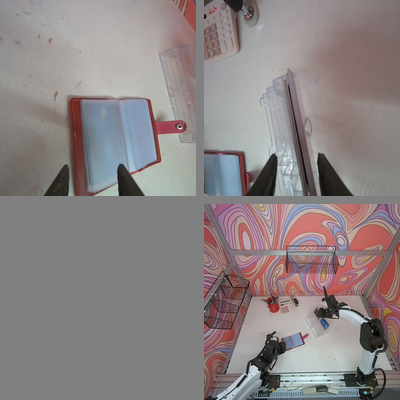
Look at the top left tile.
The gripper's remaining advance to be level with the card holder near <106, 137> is 5.5 centimeters.
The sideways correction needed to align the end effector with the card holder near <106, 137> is 1.7 centimeters right.
